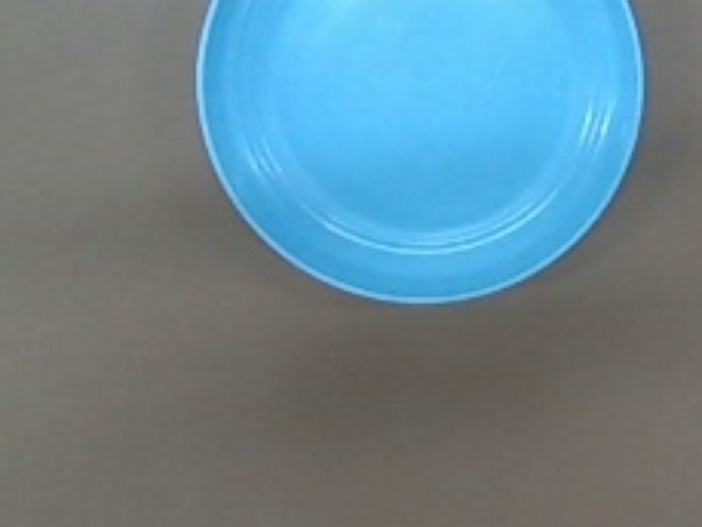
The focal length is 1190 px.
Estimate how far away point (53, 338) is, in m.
0.567
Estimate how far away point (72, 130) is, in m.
0.548
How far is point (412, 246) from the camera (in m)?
0.557
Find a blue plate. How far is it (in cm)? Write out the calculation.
Location: (418, 53)
Edge pixels: (200, 82), (642, 82)
Apparent size = 642 - 200 = 442 px
Physical size ≈ 19.6 cm
Depth = focal length * physical size / apparent size = 1190 * 19.6 / 442 = 52.8 cm
